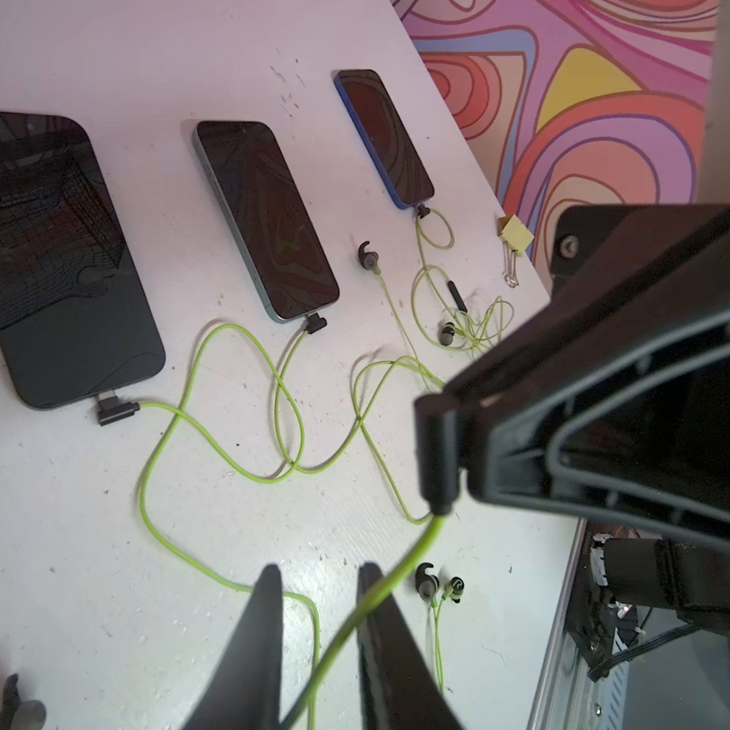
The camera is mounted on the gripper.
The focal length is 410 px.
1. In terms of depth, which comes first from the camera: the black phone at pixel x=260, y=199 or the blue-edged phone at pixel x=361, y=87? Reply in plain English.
the black phone
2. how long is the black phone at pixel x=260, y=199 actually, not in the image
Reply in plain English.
close to 14.8 centimetres
